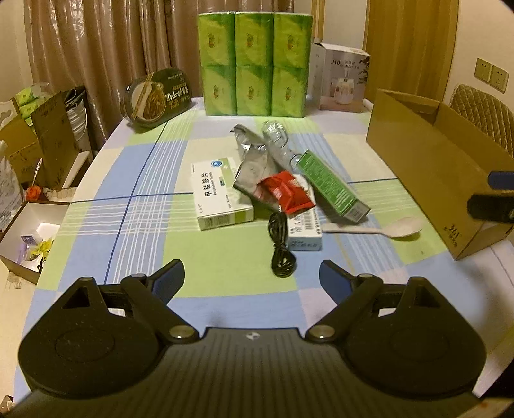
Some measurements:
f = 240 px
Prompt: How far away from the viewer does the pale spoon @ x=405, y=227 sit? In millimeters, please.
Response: 290 millimeters

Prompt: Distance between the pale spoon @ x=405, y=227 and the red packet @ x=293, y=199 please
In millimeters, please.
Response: 173 millimeters

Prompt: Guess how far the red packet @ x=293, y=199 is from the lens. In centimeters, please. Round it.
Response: 28 centimeters

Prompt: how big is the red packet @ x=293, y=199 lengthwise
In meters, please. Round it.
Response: 0.06 meters

